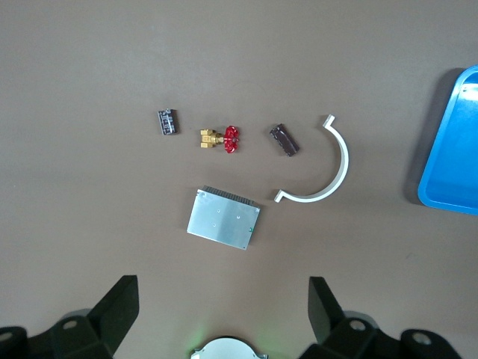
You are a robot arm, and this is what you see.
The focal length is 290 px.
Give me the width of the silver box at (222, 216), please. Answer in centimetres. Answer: 13.0 centimetres.
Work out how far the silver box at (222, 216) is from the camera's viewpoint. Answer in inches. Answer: 23.2 inches.
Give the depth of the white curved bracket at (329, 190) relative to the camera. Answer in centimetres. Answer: 57.9 centimetres.
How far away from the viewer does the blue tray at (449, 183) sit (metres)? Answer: 0.579 metres.
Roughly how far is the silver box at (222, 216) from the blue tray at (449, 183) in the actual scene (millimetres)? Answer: 462 millimetres.
